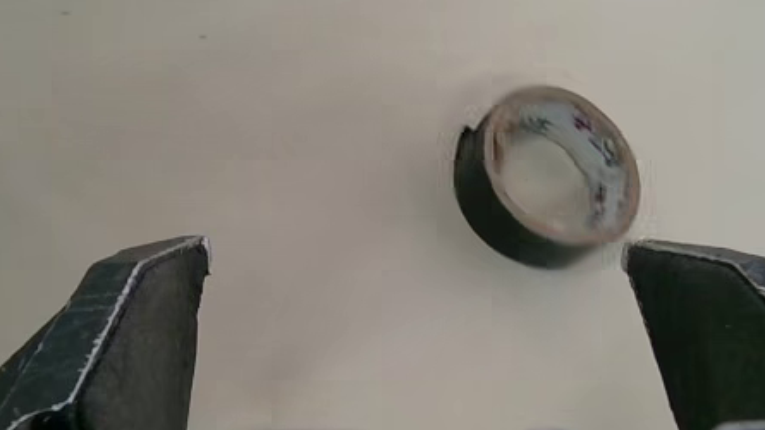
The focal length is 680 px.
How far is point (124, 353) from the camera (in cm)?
6.8
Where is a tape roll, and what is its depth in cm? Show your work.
Pixel: (544, 238)
Opposite edges: (504, 99), (584, 253)
Size in pixels = √((584 − 504)² + (253 − 99)²) = 174 px
True size ≈ 5.1 cm
Depth = focal length × true size ÷ size in pixels = 680 × 5.1 ÷ 174 = 19.9 cm
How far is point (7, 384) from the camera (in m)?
0.061
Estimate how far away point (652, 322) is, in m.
0.098
